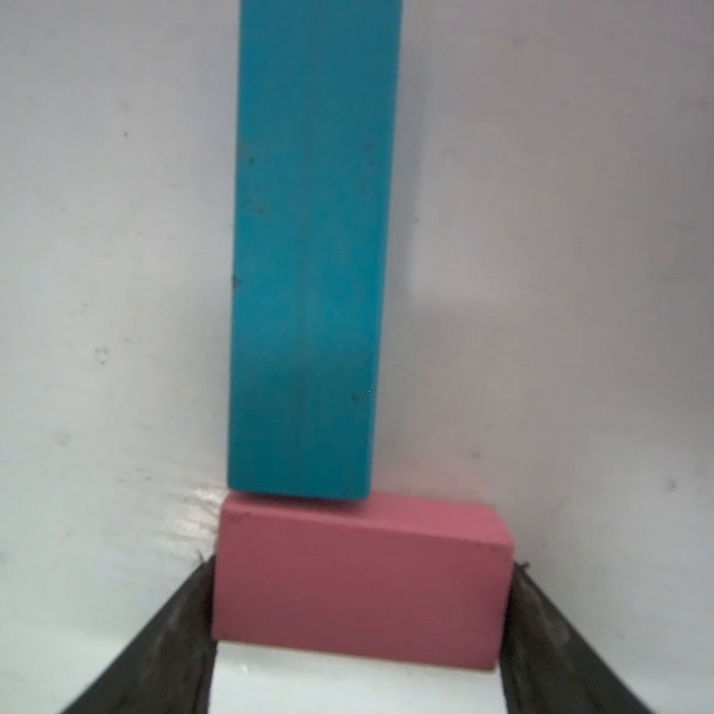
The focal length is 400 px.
camera-to-red block at (x=379, y=576) distance (cm): 7.8
max dimension of the red block at (x=379, y=576) (cm): 5.7
